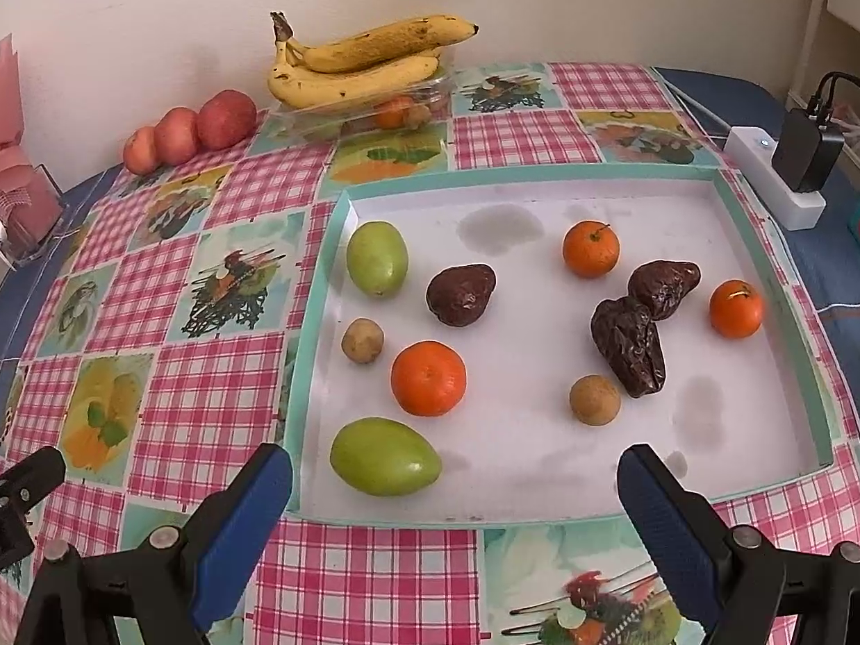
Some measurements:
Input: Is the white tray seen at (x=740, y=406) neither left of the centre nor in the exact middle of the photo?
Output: yes
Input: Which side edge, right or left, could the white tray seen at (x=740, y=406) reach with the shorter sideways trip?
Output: right
